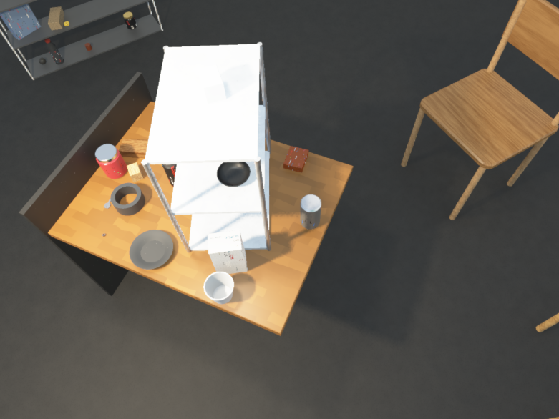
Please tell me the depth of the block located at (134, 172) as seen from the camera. 1.56 m
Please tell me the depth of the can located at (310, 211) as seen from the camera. 1.36 m
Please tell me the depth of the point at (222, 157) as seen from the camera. 1.02 m
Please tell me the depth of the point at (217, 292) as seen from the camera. 1.36 m
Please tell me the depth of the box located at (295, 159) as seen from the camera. 1.58 m
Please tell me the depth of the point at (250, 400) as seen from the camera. 1.77 m
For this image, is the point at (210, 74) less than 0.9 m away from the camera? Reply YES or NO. NO
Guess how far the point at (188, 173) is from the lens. 1.29 m
